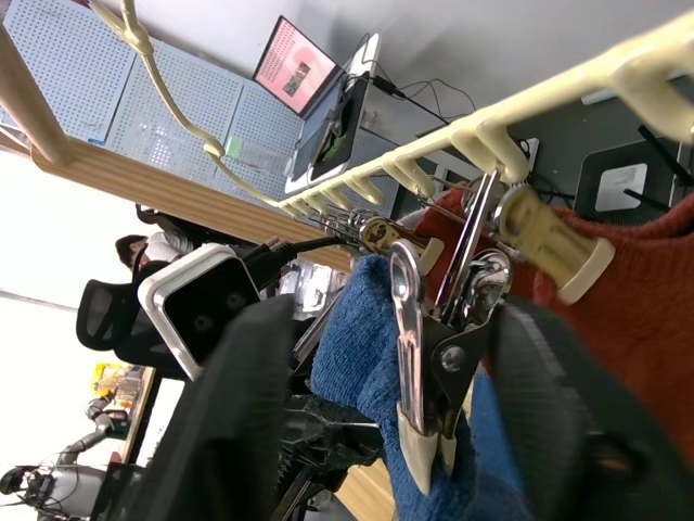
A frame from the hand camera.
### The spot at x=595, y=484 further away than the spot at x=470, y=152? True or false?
False

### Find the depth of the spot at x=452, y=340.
91mm

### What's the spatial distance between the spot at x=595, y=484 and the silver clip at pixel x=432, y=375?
37mm

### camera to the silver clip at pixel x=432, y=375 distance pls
91mm

